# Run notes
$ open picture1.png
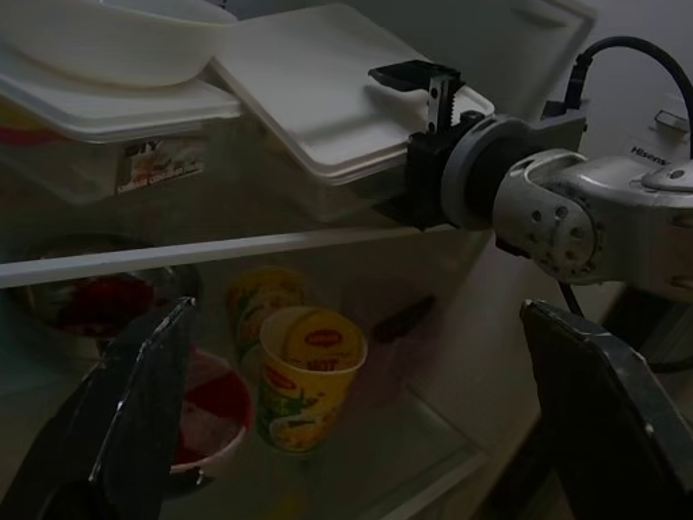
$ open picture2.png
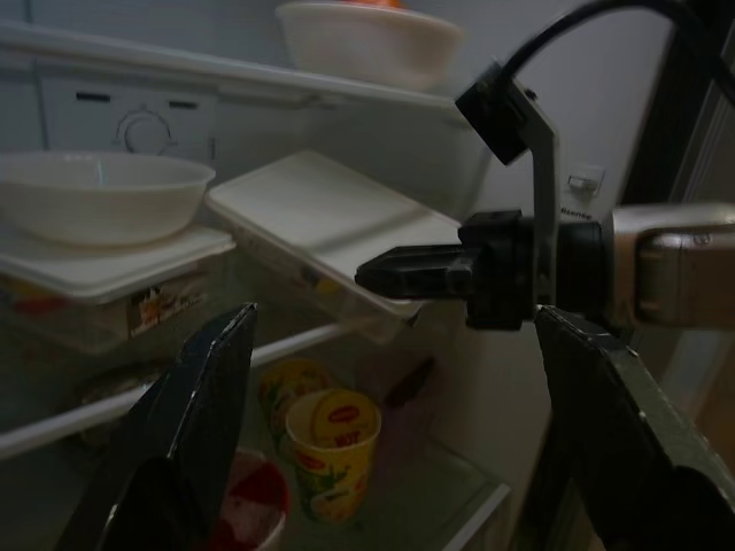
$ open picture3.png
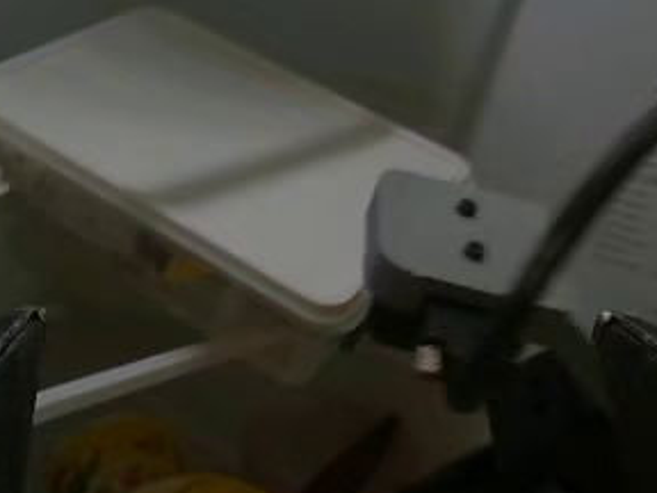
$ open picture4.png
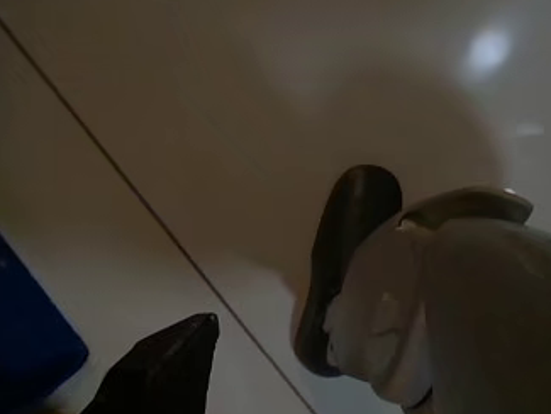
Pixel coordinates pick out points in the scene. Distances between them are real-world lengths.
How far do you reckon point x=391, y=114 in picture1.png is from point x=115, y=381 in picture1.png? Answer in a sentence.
The actual distance between point x=391, y=114 in picture1.png and point x=115, y=381 in picture1.png is close to 320 mm.
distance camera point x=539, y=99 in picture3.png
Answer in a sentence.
The image puts point x=539, y=99 in picture3.png at a depth of 470 mm.
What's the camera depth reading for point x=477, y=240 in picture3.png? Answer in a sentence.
In camera coordinates, point x=477, y=240 in picture3.png has a depth of 306 mm.
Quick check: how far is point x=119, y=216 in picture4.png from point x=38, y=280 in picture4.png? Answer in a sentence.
In the real scene, point x=119, y=216 in picture4.png and point x=38, y=280 in picture4.png are separated by 89 mm, point to point.
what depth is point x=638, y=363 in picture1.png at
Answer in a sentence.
The distance from the camera to point x=638, y=363 in picture1.png is 81 mm.
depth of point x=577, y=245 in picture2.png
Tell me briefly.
The depth at point x=577, y=245 in picture2.png is 197 mm.
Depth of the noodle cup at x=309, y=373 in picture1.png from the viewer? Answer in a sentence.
The noodle cup at x=309, y=373 in picture1.png is at a depth of 404 mm.
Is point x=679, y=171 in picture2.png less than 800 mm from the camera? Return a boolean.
true
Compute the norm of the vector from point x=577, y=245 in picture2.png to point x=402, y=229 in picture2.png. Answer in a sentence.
Going straight from point x=577, y=245 in picture2.png to point x=402, y=229 in picture2.png covers 229 mm.
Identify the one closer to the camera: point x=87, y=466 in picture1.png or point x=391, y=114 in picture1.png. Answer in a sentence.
When point x=87, y=466 in picture1.png and point x=391, y=114 in picture1.png are compared by distance to the camera, the closer is point x=87, y=466 in picture1.png.
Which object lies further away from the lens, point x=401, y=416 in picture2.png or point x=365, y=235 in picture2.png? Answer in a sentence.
Of point x=401, y=416 in picture2.png and point x=365, y=235 in picture2.png, the more distant from the viewpoint is point x=401, y=416 in picture2.png.
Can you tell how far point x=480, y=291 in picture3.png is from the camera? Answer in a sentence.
The range from the camera to point x=480, y=291 in picture3.png is 284 mm.
